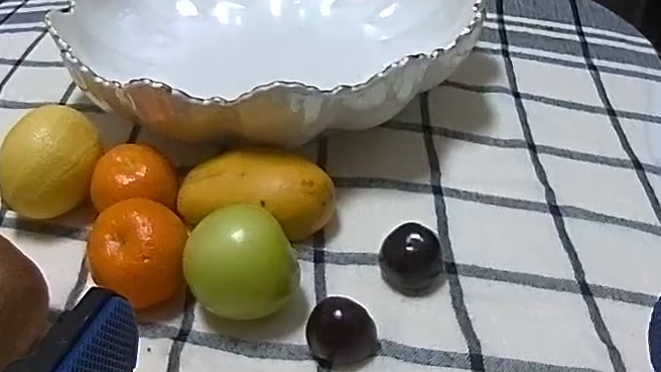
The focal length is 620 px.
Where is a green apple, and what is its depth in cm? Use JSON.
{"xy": [240, 263], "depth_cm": 23.0}
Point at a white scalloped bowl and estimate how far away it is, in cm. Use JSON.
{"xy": [268, 27], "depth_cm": 45.7}
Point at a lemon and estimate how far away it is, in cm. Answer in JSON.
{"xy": [49, 154], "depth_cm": 27.1}
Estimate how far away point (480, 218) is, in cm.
30.8
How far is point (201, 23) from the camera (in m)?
0.456
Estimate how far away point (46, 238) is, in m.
0.281
